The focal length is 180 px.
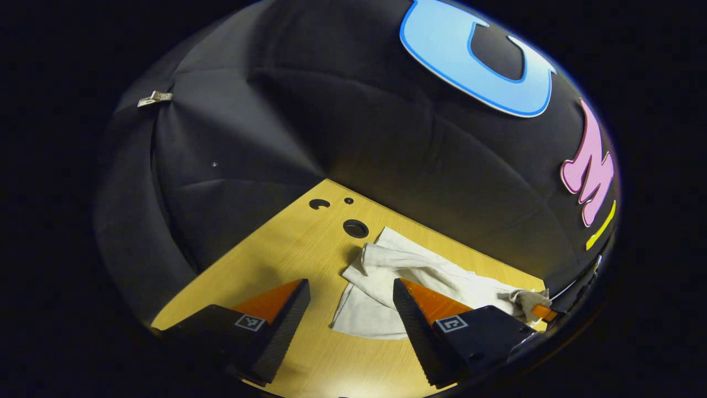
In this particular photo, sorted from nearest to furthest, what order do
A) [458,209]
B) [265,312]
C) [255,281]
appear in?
[265,312]
[255,281]
[458,209]

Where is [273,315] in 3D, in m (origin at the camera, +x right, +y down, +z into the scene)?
(-0.049, 0.078, 0.079)

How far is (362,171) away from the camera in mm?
383

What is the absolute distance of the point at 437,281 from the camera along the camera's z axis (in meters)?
0.243

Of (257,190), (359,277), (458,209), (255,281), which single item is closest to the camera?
(255,281)

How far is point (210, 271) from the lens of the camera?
0.572ft

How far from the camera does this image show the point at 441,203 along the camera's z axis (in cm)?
35.4

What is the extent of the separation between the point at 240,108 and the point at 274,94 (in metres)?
0.091

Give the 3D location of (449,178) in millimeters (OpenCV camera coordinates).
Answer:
(185, -54, 300)

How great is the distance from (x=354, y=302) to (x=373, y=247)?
0.099m

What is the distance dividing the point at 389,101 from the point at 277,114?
24.6 cm

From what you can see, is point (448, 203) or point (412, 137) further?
point (448, 203)

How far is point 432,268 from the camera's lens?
0.238 metres

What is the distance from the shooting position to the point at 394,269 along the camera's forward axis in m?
0.275

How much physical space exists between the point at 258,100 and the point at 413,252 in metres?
0.511

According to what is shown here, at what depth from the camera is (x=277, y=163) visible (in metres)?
0.400

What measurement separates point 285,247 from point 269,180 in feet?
0.801

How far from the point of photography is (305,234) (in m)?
0.304

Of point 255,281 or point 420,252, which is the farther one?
point 420,252

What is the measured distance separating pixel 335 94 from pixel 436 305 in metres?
0.354

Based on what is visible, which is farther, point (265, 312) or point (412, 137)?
point (412, 137)

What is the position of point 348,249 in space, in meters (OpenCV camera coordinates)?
(-0.009, 0.093, 0.307)

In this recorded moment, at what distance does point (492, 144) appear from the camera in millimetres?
209
